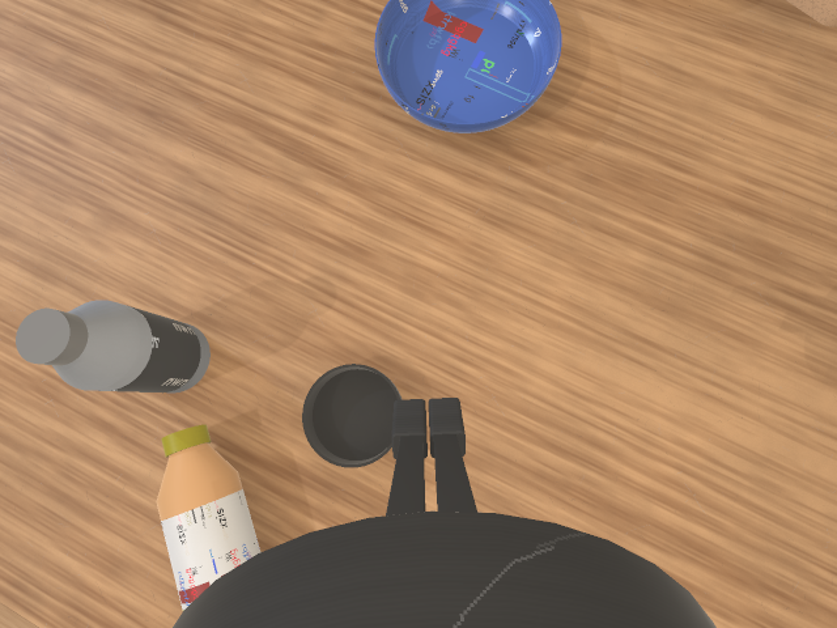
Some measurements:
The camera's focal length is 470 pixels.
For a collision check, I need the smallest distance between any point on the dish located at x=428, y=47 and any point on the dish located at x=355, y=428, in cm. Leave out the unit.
20
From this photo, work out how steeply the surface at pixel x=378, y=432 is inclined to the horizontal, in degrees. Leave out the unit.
0
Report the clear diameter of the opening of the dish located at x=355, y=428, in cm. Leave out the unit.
7
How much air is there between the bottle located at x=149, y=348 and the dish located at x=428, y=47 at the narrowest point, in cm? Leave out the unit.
24
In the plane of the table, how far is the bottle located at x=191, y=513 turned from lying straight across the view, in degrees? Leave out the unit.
70
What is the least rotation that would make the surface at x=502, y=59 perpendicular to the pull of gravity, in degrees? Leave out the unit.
0
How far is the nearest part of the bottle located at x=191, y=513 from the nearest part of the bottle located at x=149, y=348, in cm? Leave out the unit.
3
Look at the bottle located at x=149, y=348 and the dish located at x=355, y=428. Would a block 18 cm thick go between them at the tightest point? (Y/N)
N
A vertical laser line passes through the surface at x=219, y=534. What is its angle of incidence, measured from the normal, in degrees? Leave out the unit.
38
